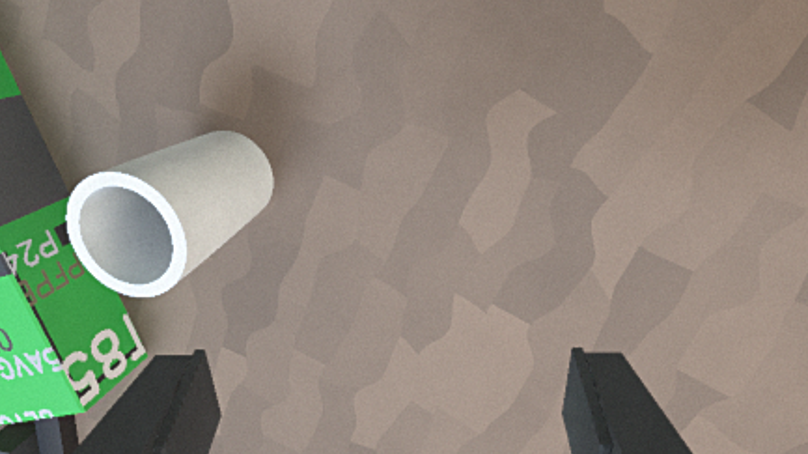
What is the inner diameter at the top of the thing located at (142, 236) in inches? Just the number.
1.0

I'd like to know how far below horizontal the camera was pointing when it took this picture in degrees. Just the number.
63

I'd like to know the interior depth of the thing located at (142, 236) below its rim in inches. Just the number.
1.7

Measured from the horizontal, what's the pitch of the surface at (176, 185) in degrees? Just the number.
89

